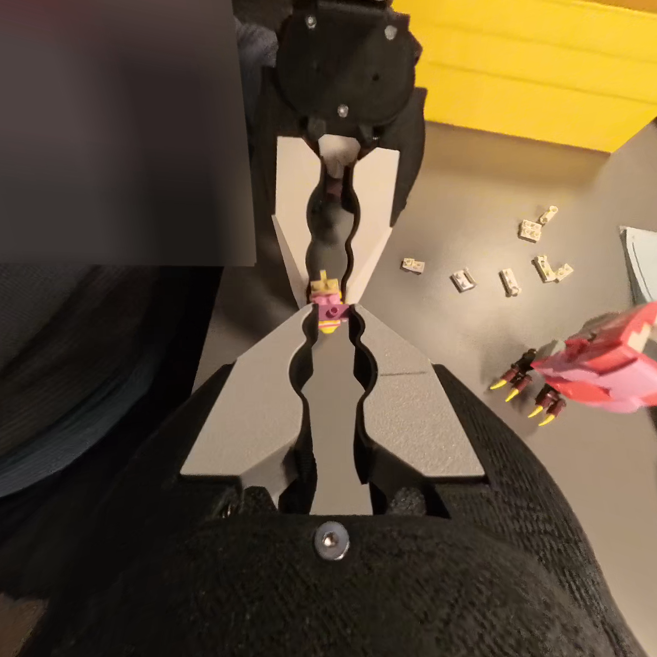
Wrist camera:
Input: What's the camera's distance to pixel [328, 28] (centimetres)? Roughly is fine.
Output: 15
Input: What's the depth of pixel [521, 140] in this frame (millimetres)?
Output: 307
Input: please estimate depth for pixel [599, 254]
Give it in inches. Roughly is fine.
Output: 10
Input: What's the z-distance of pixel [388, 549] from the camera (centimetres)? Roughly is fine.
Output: 5
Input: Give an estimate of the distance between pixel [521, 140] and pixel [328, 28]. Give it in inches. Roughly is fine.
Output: 10
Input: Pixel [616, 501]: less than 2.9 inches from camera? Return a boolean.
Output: False
